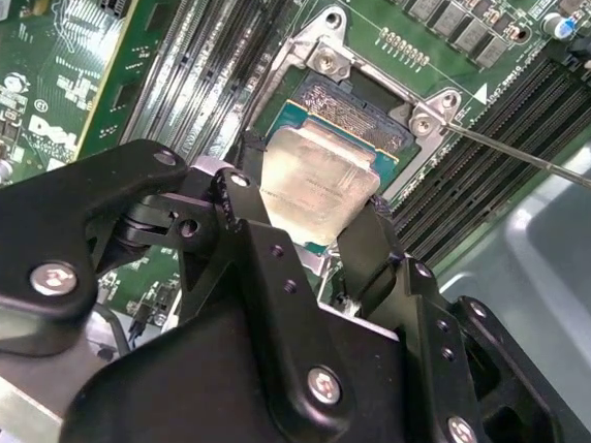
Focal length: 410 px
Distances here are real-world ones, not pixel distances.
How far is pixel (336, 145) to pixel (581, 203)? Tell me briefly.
They're about 11.2 cm apart.
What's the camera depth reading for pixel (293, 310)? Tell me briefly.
Roughly 7.3 cm.
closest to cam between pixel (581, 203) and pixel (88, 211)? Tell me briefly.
Pixel (88, 211) is closer to the camera.
